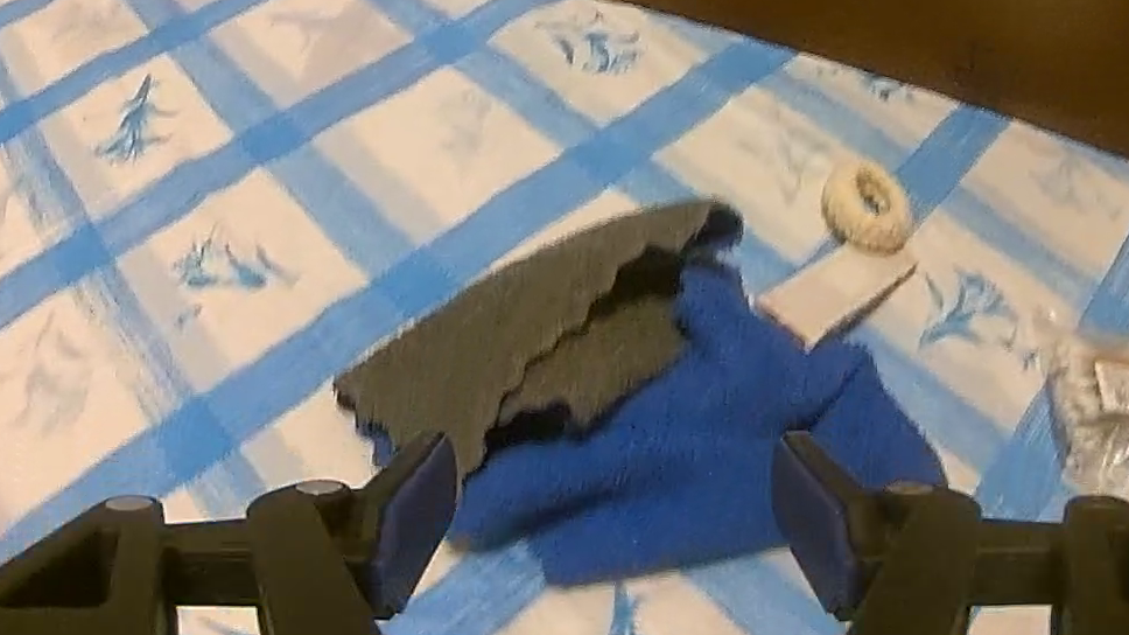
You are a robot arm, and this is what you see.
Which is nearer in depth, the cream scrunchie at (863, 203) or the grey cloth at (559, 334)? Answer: grey cloth
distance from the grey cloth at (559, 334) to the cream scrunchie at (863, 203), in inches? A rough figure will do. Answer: 7
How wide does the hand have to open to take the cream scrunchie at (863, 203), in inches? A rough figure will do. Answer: 2
